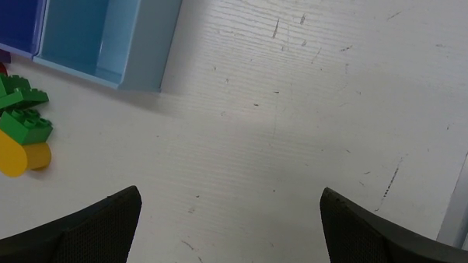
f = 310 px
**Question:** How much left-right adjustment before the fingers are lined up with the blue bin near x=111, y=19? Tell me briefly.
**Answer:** Probably 4.8 in to the left.

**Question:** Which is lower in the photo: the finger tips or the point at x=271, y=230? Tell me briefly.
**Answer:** The point at x=271, y=230 is lower in the photo.

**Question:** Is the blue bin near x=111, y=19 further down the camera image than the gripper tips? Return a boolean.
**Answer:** False.

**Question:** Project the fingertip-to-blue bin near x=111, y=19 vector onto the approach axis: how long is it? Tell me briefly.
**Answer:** About 8.1 in.

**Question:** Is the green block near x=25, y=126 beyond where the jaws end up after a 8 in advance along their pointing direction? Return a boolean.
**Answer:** false

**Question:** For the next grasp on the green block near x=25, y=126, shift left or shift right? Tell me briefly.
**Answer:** For the green block near x=25, y=126, it's left.

